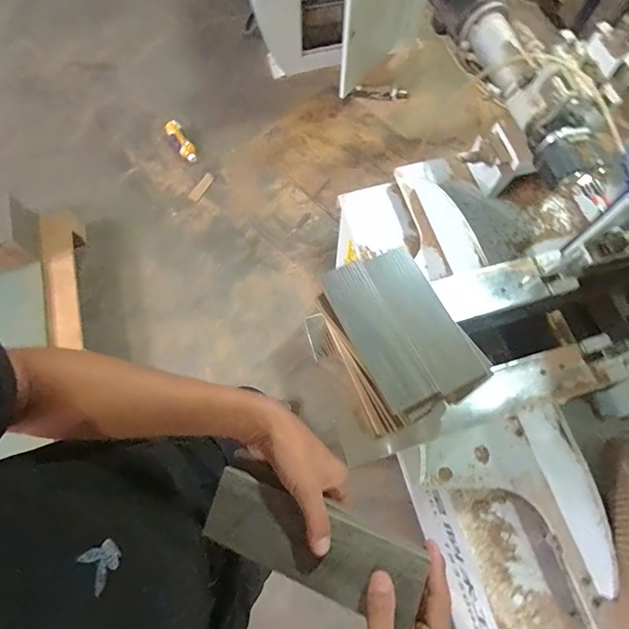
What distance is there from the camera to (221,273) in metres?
1.653

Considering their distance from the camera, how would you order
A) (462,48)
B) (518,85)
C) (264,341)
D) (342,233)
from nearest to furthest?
1. (518,85)
2. (462,48)
3. (342,233)
4. (264,341)

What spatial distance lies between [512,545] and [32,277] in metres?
1.745

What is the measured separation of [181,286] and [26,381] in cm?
139.8

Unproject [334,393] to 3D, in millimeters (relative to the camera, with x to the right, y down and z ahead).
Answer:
(73, 281, 1443)

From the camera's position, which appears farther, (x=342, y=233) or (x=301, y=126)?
(x=301, y=126)

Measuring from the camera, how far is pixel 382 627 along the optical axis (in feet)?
1.044

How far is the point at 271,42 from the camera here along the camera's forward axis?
1.726 metres

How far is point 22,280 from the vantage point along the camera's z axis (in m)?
1.544

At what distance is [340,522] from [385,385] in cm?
20.1

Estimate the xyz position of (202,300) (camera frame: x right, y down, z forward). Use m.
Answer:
(-0.452, -0.057, 1.646)

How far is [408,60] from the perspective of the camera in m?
1.910

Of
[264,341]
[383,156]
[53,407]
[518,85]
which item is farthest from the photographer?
[383,156]

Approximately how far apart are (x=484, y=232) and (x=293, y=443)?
0.794m

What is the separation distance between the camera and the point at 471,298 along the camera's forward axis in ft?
2.471

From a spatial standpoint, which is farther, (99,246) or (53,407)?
(99,246)

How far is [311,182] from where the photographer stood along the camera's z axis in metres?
1.735

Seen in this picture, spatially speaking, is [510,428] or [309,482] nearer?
[309,482]

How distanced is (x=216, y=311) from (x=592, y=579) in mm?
1355

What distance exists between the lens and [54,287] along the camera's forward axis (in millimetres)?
1522

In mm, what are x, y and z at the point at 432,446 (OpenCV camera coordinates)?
(241, 267, 818)

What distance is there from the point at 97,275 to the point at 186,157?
2.072ft

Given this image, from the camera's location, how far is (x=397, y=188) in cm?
104.0
